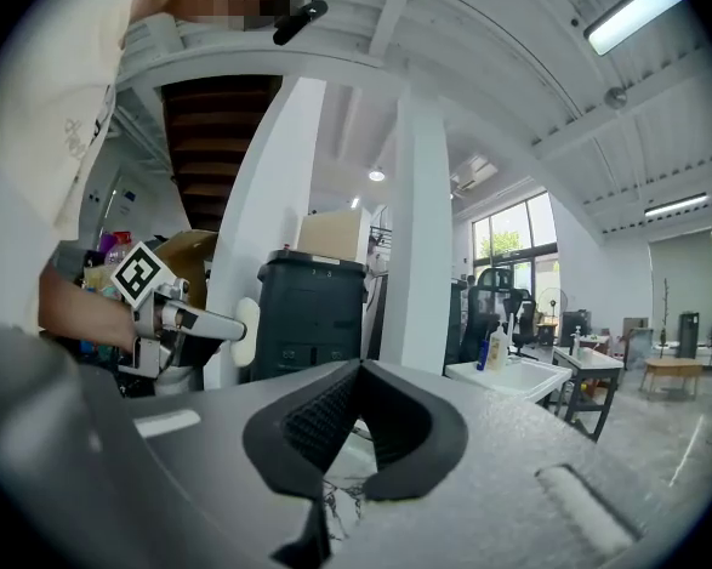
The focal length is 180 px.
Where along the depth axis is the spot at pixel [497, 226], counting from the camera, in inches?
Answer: roughly 194.1 in
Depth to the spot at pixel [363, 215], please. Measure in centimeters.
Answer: roughly 201.2 cm
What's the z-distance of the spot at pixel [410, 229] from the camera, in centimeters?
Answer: roughly 71.1 cm
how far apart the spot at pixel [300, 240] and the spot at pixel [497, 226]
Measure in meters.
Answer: roughly 6.086 m
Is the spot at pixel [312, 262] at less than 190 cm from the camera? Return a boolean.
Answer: true
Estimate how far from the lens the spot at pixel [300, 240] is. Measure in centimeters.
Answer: roughly 238.0 cm
